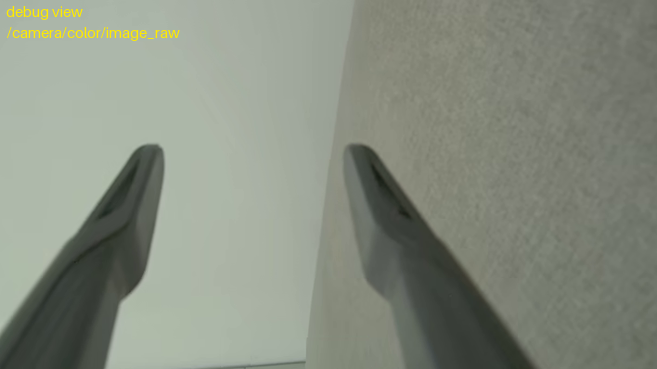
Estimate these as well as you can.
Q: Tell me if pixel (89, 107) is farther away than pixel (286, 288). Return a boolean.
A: False
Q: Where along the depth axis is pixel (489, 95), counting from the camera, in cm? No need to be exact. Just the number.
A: 19
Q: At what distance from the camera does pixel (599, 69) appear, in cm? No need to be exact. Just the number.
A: 15
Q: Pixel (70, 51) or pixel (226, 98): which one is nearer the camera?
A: pixel (70, 51)
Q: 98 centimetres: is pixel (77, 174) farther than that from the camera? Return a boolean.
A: False
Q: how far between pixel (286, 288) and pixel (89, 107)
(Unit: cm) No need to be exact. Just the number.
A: 55
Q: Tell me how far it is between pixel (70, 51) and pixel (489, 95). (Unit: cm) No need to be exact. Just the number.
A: 57
